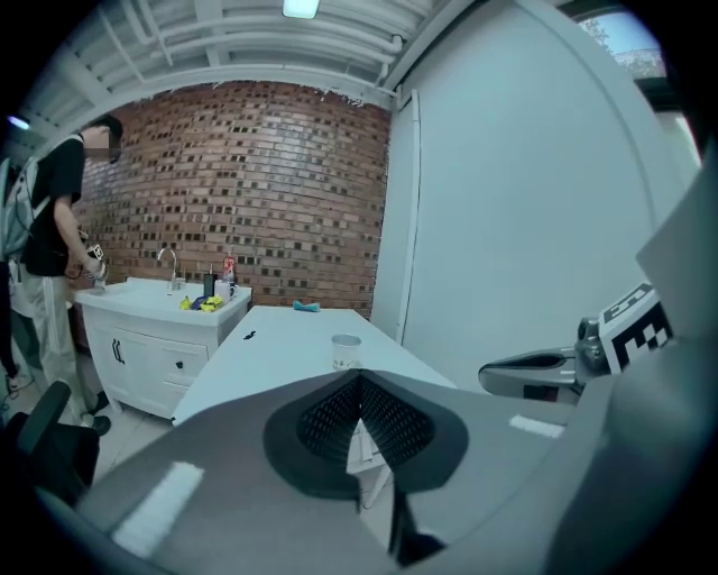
- Tell me how far into the scene the spot at 336,217 sits, measured from the camera. Use millimeters. Digits only.
= 1077
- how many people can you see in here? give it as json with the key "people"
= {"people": 1}
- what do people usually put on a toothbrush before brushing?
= toothpaste
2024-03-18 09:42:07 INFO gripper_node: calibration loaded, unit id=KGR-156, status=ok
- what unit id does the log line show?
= the unit id in the log is KGR-156.
- Who is nearer to the camera, the spot at 307,390 or the cup at pixel 344,350?
= spot at 307,390
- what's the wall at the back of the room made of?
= the back wall is made of reddish-brown brick.
- So how far away from us is the spot at 322,274 in this picture? Use millimeters. Digits only.
= 1101
- Depth reading at the spot at 466,201? Use millimeters. Digits only.
= 558
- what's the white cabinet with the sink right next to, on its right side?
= it's next to a long white table.
